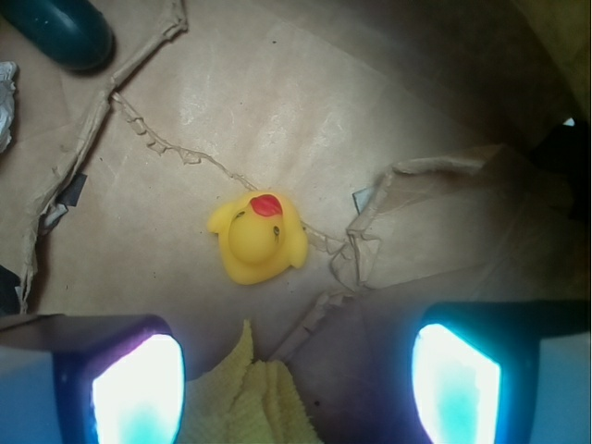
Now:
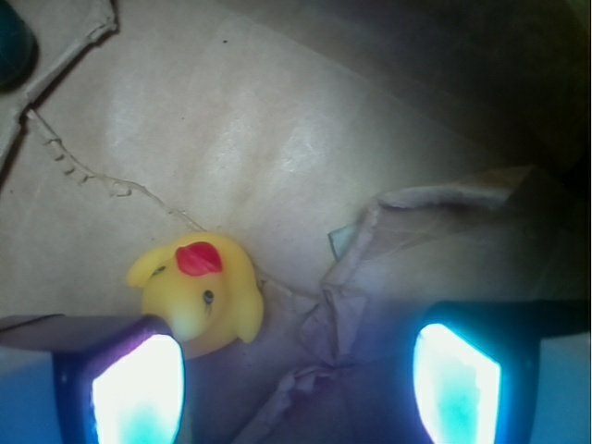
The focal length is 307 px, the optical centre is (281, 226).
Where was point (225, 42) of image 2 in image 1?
[274, 42]
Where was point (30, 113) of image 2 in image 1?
[116, 95]
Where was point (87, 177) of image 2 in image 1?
[166, 148]
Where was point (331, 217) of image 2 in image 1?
[355, 181]
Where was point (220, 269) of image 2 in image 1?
[282, 213]
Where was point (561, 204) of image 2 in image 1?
[527, 174]
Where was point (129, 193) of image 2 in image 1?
[199, 161]
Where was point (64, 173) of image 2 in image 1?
[146, 145]
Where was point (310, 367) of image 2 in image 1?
[338, 291]
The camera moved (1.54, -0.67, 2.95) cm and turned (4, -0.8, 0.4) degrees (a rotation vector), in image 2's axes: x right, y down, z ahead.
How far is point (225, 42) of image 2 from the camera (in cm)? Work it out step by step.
Match in image 1: (274, 42)
Lens distortion: too large to triangulate
Depth by eye ≈ 9.1 cm
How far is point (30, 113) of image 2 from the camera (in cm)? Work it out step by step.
Match in image 1: (116, 95)
Lens distortion: too large to triangulate
Depth by eye ≈ 8.8 cm
